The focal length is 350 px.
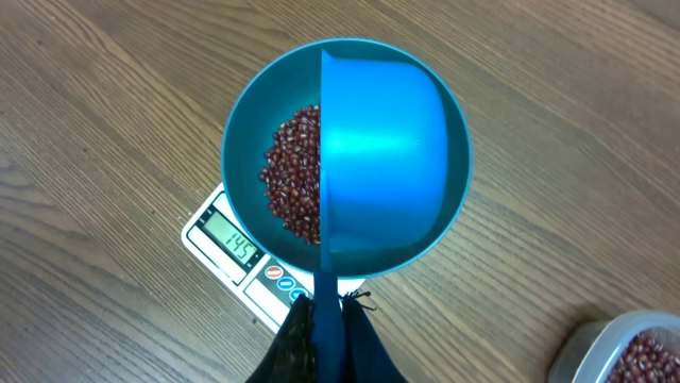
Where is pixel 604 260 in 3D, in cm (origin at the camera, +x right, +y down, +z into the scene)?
(24.3, 6.4, 31.0)

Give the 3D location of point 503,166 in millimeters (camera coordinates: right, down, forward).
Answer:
(159, -23, 330)

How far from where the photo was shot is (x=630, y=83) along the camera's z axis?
1.122 feet

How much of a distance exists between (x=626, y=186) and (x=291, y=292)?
0.33 meters

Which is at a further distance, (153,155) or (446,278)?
(153,155)

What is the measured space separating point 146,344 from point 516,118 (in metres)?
0.41

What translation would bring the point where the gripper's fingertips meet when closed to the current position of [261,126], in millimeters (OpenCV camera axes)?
(-59, -85, 178)

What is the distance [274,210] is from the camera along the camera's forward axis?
0.28 meters

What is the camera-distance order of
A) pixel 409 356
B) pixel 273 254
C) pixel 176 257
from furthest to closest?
pixel 176 257 → pixel 409 356 → pixel 273 254

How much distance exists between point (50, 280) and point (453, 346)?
37.7cm

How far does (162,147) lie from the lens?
1.128 feet

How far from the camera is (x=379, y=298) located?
0.31m

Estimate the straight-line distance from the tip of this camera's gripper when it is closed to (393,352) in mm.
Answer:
238

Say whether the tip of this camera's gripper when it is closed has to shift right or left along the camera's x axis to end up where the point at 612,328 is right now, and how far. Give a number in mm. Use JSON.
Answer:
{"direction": "right", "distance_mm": 192}

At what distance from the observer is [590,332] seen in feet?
0.88

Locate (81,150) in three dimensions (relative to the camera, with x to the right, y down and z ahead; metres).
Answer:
(-0.259, -0.040, 0.346)

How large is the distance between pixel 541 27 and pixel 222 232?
38.2 cm

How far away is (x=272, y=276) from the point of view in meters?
0.30

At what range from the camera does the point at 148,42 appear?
14.46 inches

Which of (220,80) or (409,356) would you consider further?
(220,80)

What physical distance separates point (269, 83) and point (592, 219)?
1.026 feet

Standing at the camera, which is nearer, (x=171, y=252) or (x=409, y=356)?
(x=409, y=356)

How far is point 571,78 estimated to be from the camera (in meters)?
0.34

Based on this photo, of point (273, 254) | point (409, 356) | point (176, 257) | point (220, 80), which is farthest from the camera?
point (220, 80)

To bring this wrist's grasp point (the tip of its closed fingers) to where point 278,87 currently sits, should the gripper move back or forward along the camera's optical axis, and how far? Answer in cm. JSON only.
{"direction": "forward", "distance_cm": 17.0}

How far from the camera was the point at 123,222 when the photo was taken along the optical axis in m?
0.33

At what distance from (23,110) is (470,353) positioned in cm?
50.1
